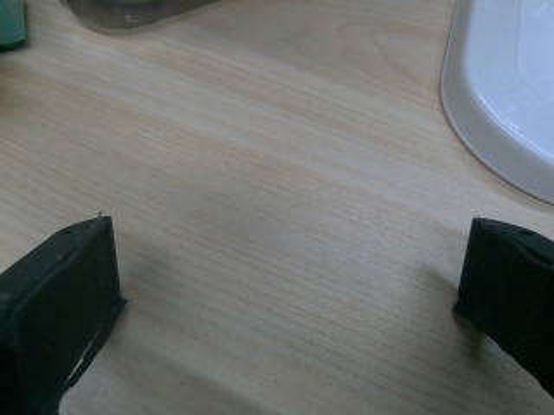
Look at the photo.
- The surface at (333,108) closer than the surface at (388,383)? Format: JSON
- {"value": false}
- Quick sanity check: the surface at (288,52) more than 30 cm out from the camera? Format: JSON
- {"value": false}
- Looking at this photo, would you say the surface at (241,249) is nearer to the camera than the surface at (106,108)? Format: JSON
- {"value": true}
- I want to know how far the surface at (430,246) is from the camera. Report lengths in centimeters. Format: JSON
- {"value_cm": 10.7}
